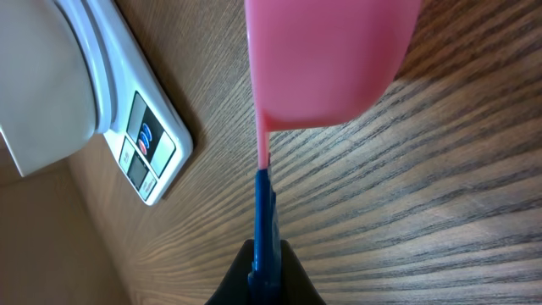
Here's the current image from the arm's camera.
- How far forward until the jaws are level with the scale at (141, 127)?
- 144 mm
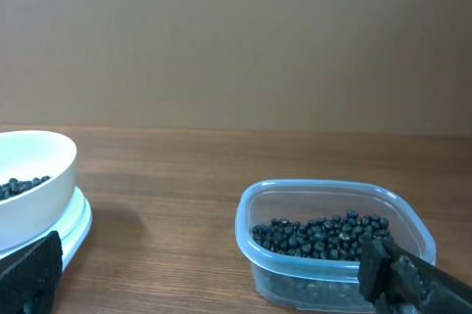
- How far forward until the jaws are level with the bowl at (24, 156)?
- 271 mm
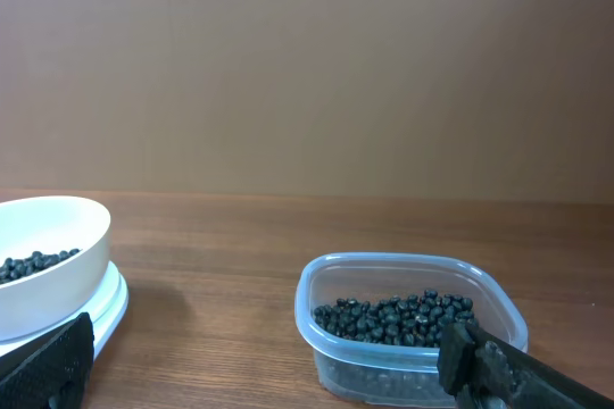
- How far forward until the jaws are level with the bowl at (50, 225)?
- 271 mm
